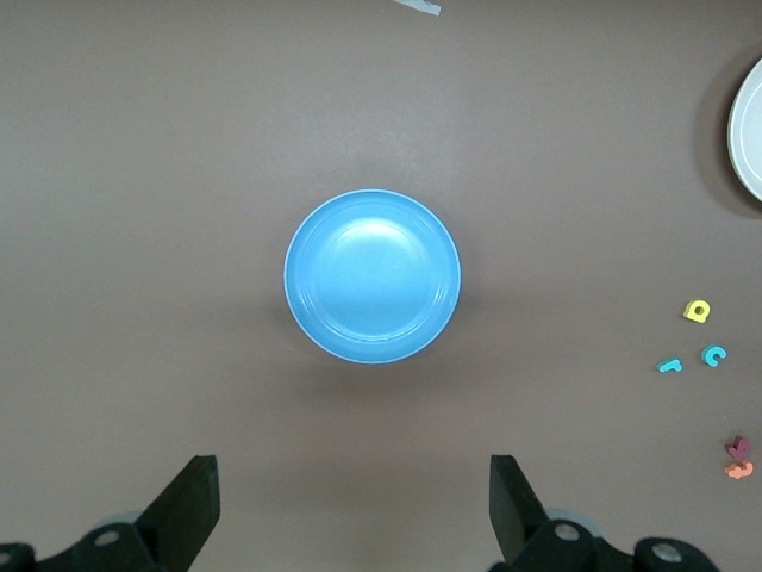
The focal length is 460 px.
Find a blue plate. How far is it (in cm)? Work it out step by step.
Position in the image: (372, 274)
Edge pixels: (285, 276), (460, 276)
Span in pixels = 460 - 285 = 175 px
Real span ≈ 19.7 cm
Distance = focal length · real span / span in pixels = 460 · 19.7 / 175 = 51.8 cm
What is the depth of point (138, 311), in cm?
54.5
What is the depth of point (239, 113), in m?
0.509
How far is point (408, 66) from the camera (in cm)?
50.2
